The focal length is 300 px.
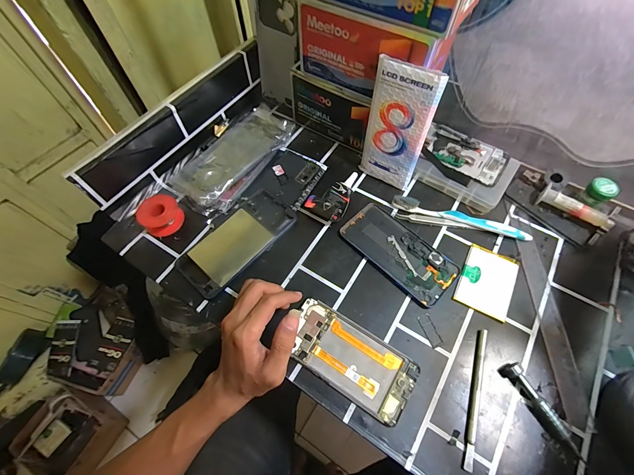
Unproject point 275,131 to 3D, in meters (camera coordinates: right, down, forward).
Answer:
(-0.066, -0.170, 0.480)

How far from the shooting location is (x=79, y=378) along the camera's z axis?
92.6cm

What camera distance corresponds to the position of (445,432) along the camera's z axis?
12.10 inches

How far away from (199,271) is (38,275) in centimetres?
87.4

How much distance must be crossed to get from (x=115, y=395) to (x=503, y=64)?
4.231 feet

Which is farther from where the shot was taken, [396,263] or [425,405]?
[396,263]

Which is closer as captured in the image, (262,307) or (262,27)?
(262,307)

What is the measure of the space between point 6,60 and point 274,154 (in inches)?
30.78

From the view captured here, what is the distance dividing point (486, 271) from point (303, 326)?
0.242 metres

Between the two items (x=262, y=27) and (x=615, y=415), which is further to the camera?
(x=262, y=27)

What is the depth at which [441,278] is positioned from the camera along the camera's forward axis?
1.255 ft

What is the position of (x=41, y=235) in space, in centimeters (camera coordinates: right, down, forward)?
(-80.0, -0.5, 87.5)

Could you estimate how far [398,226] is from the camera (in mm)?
421

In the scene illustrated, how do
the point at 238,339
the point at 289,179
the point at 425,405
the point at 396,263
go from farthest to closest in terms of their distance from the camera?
the point at 289,179 > the point at 396,263 > the point at 425,405 > the point at 238,339

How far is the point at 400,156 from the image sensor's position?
16.21 inches

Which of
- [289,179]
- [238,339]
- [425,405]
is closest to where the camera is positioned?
[238,339]

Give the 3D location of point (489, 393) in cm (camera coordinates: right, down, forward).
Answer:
(18.5, 16.7, 32.3)

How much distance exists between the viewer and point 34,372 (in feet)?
3.104

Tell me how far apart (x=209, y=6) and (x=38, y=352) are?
1.184m

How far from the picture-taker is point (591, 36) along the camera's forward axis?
1.046ft

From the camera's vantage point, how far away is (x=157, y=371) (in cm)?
103.2

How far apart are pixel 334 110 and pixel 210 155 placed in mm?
195

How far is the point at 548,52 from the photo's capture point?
1.139 feet
